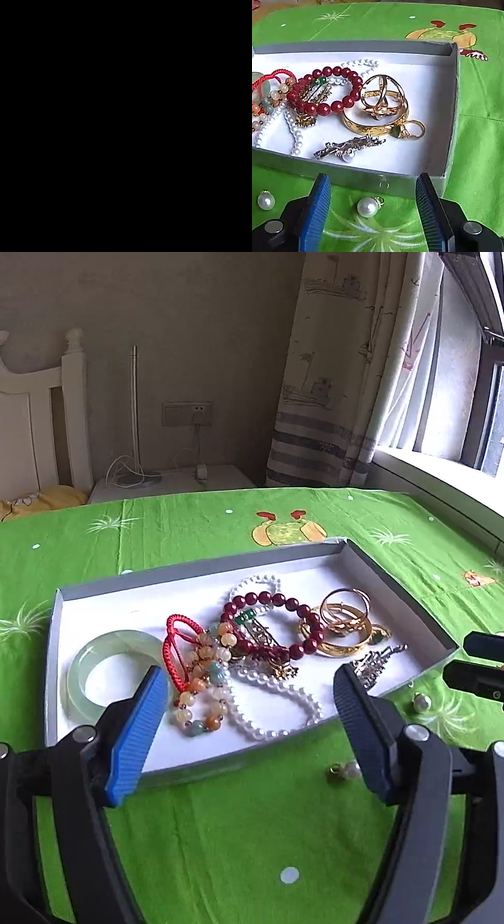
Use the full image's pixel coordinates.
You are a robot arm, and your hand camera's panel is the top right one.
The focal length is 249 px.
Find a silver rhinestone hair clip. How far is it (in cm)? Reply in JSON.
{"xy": [349, 147], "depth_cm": 20.1}
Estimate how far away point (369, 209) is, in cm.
15.7
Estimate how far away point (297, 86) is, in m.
0.25
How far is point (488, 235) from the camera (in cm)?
7.1
